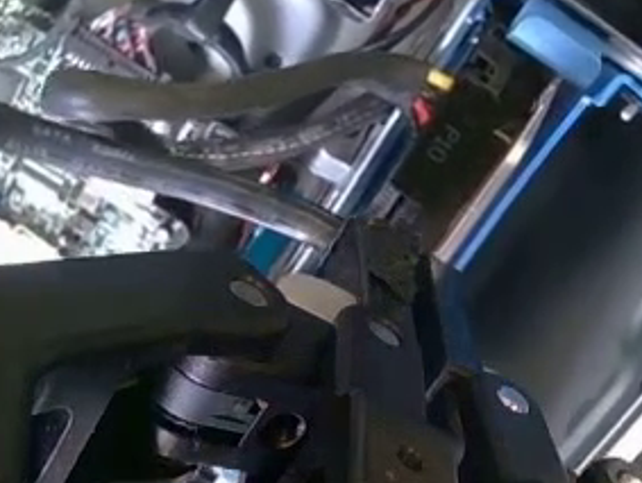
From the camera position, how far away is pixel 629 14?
6.00 inches

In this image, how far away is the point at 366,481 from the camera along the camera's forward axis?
0.085 m

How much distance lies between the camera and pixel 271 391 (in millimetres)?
107

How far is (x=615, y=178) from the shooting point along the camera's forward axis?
248 millimetres

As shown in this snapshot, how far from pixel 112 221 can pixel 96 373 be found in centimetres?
23.4

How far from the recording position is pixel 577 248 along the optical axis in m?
0.245

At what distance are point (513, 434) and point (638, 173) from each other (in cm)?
14.7

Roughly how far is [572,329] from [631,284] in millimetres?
19

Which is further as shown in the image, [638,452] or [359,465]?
[638,452]

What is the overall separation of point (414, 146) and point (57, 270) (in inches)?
3.15

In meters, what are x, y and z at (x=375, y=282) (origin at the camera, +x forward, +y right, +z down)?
(0.133, 0.008, 0.006)

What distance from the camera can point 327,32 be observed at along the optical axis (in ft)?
0.990

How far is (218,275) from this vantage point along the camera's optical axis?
110 millimetres

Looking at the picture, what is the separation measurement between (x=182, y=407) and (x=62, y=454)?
1.6 cm

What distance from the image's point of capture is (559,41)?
14.9cm

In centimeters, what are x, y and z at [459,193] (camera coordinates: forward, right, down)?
(16.7, 2.6, -0.9)

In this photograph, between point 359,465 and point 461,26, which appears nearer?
point 359,465

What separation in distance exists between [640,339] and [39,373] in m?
0.143

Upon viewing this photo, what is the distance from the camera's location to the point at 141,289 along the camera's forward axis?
0.330ft

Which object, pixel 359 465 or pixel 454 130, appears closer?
pixel 359 465

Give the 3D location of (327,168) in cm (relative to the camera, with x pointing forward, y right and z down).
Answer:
(21.9, 0.2, -1.7)
